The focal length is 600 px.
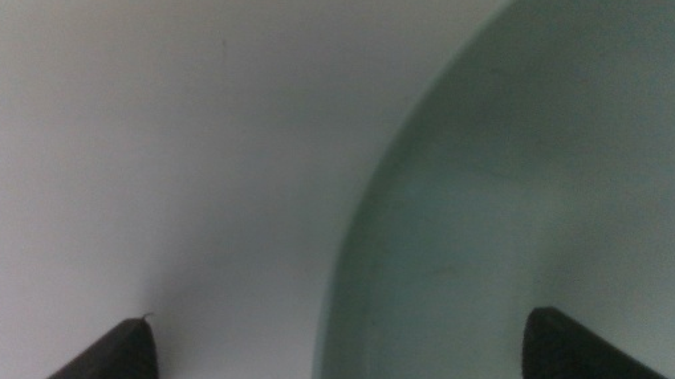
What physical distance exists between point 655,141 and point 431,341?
0.060 meters

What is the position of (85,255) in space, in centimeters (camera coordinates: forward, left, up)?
(11.2, 4.8, -1.2)

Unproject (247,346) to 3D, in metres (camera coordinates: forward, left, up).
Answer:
(0.119, 0.018, -0.031)

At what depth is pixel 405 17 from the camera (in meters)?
0.113

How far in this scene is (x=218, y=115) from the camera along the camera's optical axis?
4.39 inches

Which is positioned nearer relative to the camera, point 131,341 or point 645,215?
point 131,341

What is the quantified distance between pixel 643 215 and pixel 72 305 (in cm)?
11.5

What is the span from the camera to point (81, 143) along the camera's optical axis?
10.9cm

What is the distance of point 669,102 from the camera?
12.2 centimetres

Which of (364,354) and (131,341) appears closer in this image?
(131,341)

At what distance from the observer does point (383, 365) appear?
0.415 feet

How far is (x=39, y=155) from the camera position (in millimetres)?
108

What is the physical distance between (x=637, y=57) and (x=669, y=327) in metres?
0.057

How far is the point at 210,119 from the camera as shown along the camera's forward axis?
0.111m

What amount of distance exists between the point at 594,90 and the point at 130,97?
0.291ft

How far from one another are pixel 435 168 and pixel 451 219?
0.035 feet

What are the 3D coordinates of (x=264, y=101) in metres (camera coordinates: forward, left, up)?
(0.112, 0.014, 0.016)

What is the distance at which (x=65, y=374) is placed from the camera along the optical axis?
0.092 m

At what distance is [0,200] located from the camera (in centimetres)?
10.9
